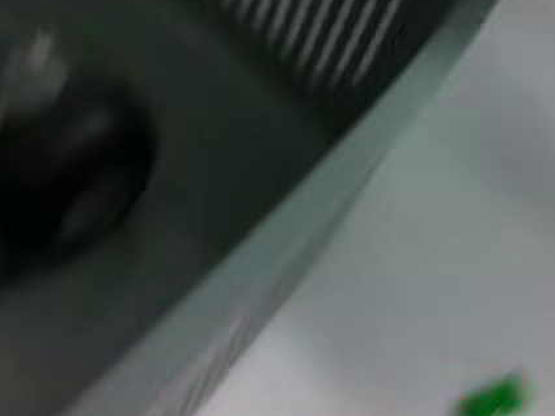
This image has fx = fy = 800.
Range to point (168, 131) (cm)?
~38.7 cm.
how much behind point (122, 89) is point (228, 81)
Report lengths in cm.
~10.5 cm.
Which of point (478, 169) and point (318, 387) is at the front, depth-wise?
Point (318, 387).
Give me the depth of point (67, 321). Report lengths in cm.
~33.0 cm.
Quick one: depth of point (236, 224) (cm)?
~37.1 cm.
